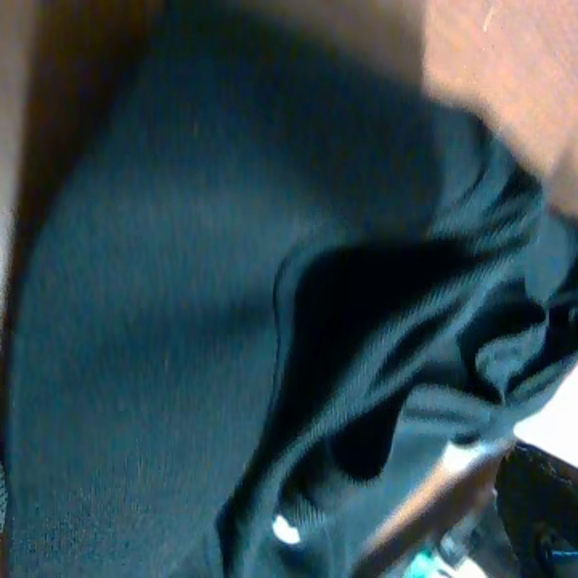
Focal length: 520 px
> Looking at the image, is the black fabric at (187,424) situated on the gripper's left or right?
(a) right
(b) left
b
